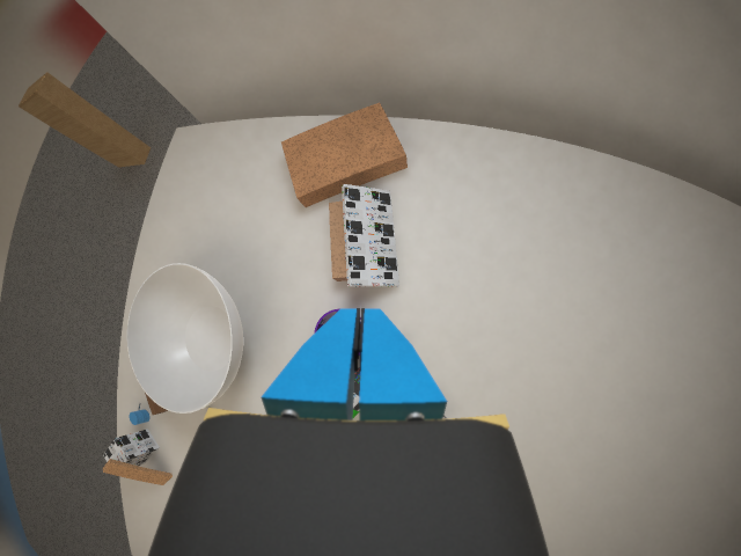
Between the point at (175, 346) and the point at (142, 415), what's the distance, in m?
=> 0.183 m
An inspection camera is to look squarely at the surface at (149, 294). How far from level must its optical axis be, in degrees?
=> 13 deg
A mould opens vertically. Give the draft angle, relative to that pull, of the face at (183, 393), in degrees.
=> 30 deg
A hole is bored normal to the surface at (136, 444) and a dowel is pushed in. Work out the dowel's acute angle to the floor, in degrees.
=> 0 deg
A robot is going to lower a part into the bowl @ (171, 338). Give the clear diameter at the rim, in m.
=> 0.224 m
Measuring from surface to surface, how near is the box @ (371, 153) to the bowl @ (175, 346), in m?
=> 0.176 m
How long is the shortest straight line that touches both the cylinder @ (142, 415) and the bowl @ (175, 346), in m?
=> 0.138 m
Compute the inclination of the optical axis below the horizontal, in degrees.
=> 77 deg
